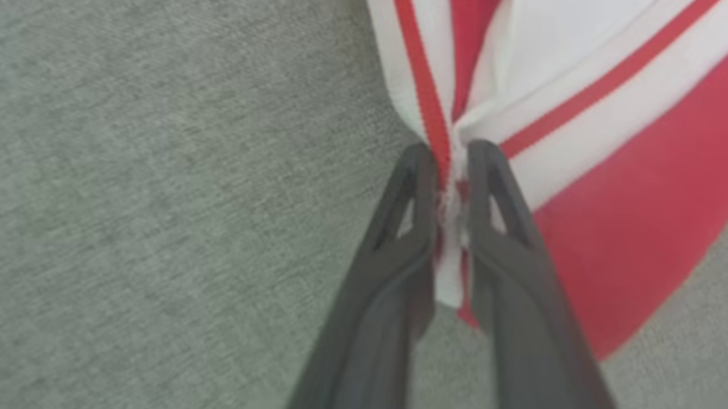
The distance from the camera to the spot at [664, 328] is six inches.
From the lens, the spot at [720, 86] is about five inches away.
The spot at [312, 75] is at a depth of five inches.
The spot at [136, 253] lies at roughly six inches from the camera.
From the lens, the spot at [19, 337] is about six inches away.
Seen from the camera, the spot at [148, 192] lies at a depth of five inches.
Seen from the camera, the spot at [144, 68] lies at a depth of five inches.
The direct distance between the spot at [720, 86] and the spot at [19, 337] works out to seven inches.
